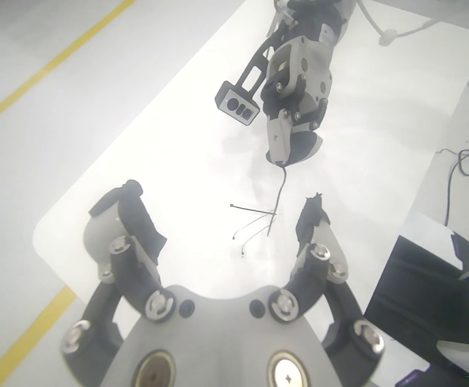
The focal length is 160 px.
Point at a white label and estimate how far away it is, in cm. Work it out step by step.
Pixel: (326, 36)
Opposite edges: (326, 45), (330, 27)
Size in pixels = √((330 − 326)² + (45 − 27)²) = 18 px
Physical size ≈ 2.1 cm
Depth = focal length × physical size ÷ size in pixels = 160 × 2.1 ÷ 18 = 18.7 cm
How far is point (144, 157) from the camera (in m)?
0.374
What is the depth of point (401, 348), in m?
0.490
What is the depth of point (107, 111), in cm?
125.8
